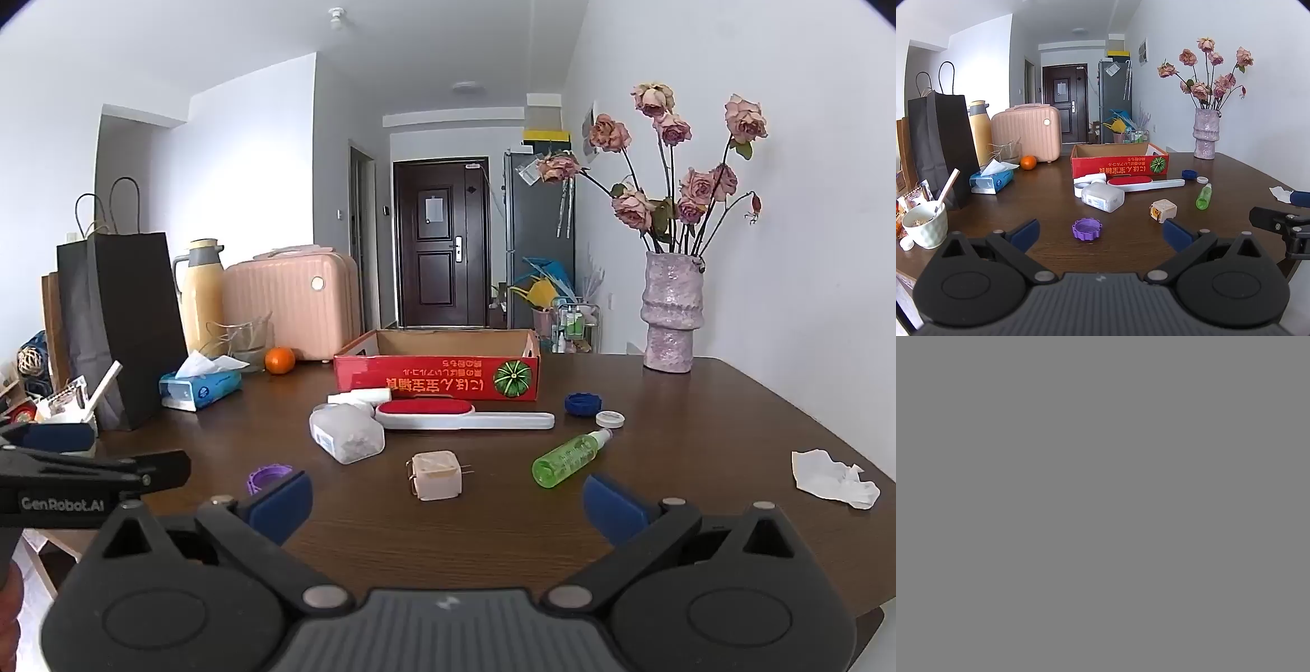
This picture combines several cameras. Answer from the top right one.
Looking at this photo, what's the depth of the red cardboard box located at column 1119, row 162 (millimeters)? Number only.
616
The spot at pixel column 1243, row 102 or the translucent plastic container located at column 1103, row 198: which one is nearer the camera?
translucent plastic container located at column 1103, row 198
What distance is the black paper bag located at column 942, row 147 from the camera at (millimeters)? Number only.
360
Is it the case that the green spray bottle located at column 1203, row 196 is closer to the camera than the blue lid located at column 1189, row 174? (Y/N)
Y
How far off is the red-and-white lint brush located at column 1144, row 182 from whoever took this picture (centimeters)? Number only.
51.8
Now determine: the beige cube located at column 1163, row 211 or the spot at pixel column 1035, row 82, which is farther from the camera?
spot at pixel column 1035, row 82
